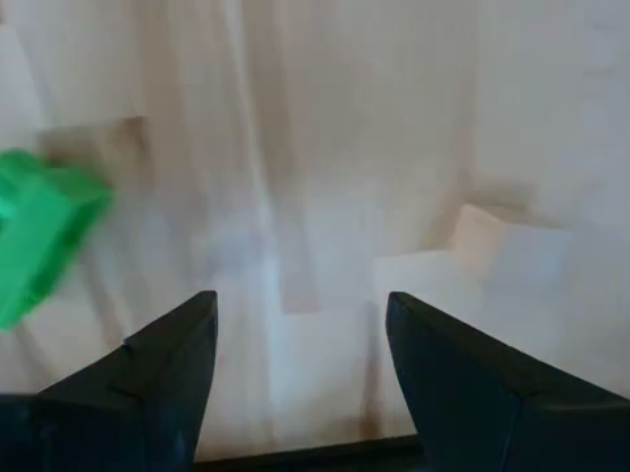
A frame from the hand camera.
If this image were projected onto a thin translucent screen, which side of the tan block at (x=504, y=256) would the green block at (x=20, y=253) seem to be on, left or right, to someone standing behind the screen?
right
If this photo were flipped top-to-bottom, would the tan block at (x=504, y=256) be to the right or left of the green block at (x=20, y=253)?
right
